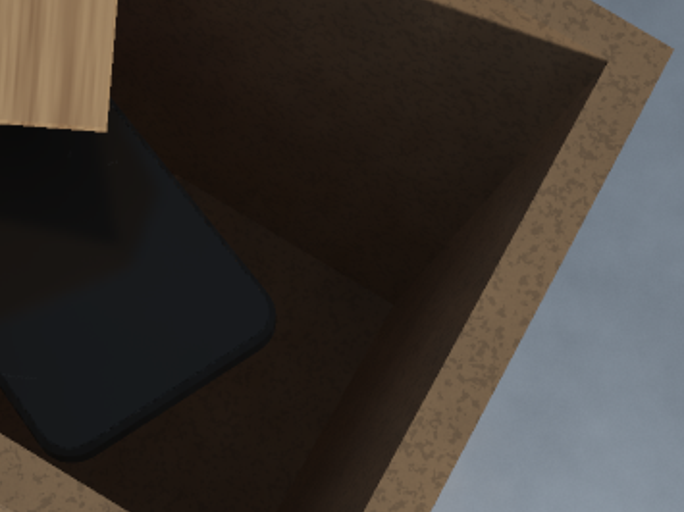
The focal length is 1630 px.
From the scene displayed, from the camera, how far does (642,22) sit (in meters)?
0.718

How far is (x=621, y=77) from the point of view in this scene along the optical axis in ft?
1.458

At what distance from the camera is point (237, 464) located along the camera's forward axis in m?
0.607

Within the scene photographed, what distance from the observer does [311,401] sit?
622 millimetres

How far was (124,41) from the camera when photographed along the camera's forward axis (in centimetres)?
56.8

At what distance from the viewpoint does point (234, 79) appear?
55.3 centimetres

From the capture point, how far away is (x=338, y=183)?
580 millimetres

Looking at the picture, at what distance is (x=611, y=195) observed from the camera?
686mm

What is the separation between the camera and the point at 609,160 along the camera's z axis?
1.427ft
